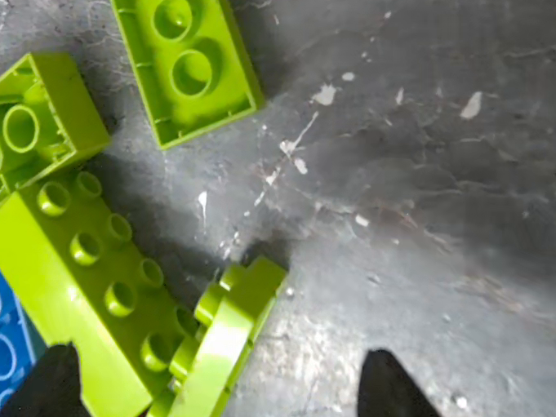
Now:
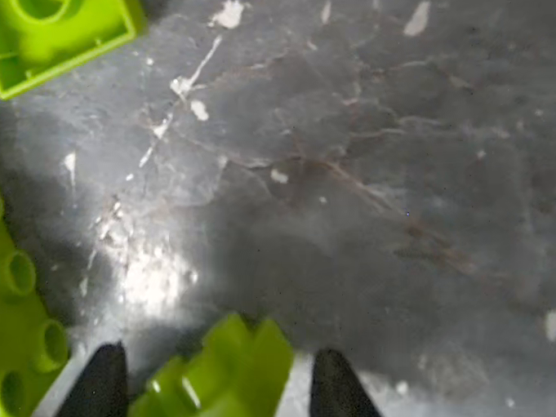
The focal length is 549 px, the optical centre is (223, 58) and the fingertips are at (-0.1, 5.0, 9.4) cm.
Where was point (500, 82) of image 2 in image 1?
[540, 158]
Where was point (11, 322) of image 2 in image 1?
[151, 304]
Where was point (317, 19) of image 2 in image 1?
[392, 101]
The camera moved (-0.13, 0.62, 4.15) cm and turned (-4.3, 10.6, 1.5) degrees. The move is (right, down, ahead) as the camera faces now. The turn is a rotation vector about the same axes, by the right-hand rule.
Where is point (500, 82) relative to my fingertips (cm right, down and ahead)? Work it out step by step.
In image 1: (540, 158)
Lens distortion: small
With the camera's turn undone = (540, 158) rotated by (4.3, -10.6, -1.5) degrees = (416, 103)
Disparity in x = 416 - 500 = -84 px
Pixels from centre = 416 - 223 = 193 px
Depth = (focal length * move right - pixels from centre * move ahead) / disparity = (549 * (-0.13) - 193 * 4.15) / (-84) = (-71.37 - 800.95) / (-84) = -872.32 / (-84) = 10.4 cm
Right of the camera = (x - centre x) * depth / focal length = (500 - 223) * 10.4 / 549 = 5.2 cm
Down from the camera = (y - centre y) * depth / focal length = (82 - 58) * 10.4 / 549 = 0.5 cm
From the fingertips = (right, down, depth) - fingertips = (5.2, 0.5, 10.4) - (-0.1, 5.0, 9.4) = (5.3, -4.5, 1.0) cm
Between the fingers? no
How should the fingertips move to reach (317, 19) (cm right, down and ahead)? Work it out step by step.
In image 1: (392, 101)
Lens distortion: small, but non-square pixels can throw off triangulation
Depth by eye ≈ 11.1 cm
Right of the camera = (x - centre x) * depth / focal length = (317 - 223) * 11.1 / 549 = 1.9 cm
Down from the camera = (y - centre y) * depth / focal length = (19 - 58) * 11.1 / 549 = -0.8 cm
From the fingertips = (right, down, depth) - fingertips = (1.9, -0.8, 11.1) - (-0.1, 5.0, 9.4) = (2.0, -5.8, 1.7) cm
Between the fingers? no
